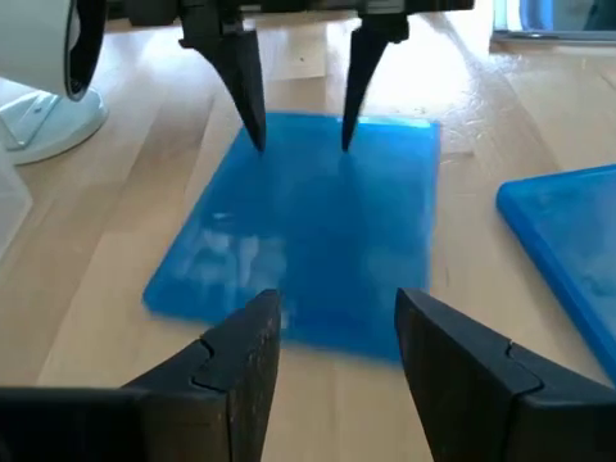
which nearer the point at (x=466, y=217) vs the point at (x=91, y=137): the point at (x=466, y=217)
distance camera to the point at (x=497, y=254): 22 cm
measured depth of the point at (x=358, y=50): 23 cm
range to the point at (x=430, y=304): 9 cm
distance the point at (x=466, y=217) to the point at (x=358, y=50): 11 cm
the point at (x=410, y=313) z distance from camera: 9 cm
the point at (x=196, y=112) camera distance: 35 cm
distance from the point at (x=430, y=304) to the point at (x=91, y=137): 33 cm
